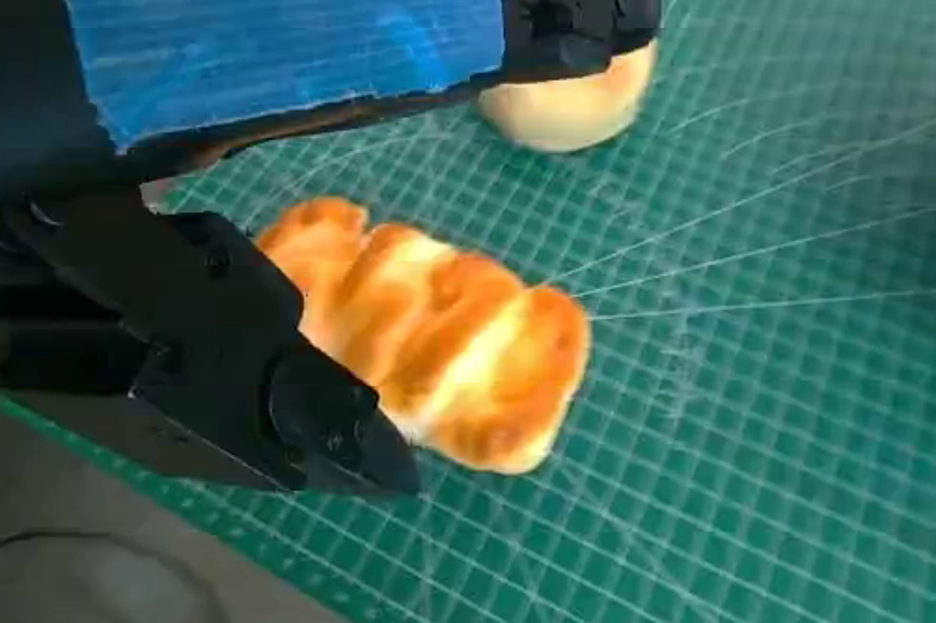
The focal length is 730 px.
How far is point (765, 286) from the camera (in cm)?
25.9
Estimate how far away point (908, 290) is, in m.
0.255
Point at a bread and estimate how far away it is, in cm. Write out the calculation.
Position in the image: (562, 114)
Opposite edges: (498, 130), (648, 85)
Apparent size = sqrt((648 - 498)**2 + (130 - 85)**2) = 157 px
Real size ~ 6.2 cm
Distance from the camera = focal length * real size / apparent size = 730 * 6.2 / 157 = 28.8 cm
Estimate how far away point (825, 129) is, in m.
0.296
